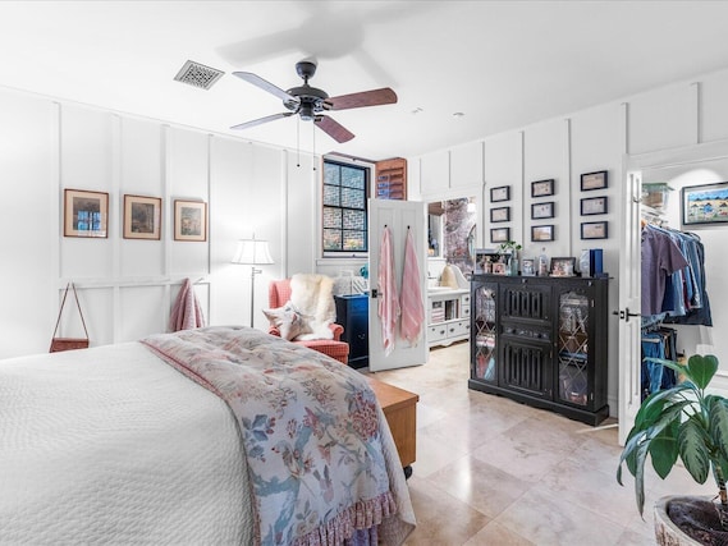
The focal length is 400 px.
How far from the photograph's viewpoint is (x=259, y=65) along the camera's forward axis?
276 cm

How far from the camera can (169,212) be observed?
3835mm

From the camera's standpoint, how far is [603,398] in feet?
10.7

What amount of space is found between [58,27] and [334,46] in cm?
160

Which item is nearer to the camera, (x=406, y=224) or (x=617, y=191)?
(x=617, y=191)

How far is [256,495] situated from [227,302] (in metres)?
3.22

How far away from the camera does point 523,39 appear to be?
94.4 inches

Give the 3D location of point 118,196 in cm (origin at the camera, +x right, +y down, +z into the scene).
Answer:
(-221, -69, 356)

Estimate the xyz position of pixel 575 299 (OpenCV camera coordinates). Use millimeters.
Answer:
(1754, 223, 3290)

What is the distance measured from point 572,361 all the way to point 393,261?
6.92 feet

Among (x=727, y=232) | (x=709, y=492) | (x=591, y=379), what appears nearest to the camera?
(x=709, y=492)

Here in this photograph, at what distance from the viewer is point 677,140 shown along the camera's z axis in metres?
2.99

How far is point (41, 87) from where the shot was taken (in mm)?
3037

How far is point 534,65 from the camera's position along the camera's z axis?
2722mm

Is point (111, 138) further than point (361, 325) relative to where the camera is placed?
No

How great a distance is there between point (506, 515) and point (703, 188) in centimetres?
389

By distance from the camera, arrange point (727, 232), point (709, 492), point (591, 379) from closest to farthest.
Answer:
point (709, 492) < point (591, 379) < point (727, 232)

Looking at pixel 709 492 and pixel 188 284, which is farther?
pixel 188 284

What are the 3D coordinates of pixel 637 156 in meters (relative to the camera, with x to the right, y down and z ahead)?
(2.14, -0.91, 3.10)

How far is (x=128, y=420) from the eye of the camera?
4.08ft

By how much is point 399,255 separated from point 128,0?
3.33 m

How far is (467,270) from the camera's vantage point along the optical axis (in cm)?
622

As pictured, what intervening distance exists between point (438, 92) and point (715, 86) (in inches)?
76.8
